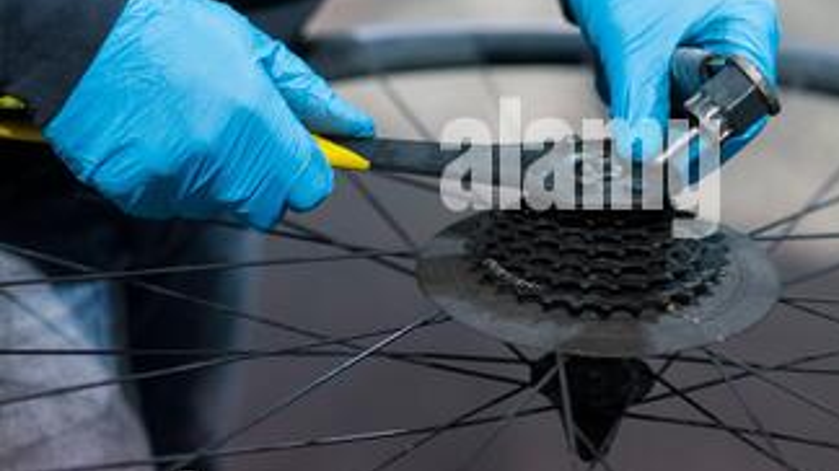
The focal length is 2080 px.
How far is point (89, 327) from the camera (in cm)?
100.2
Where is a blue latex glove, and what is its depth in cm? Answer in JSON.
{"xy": [200, 115], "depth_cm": 85.7}
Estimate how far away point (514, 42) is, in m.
1.148
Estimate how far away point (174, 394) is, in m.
1.161
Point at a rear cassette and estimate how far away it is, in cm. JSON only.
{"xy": [599, 280], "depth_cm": 84.9}
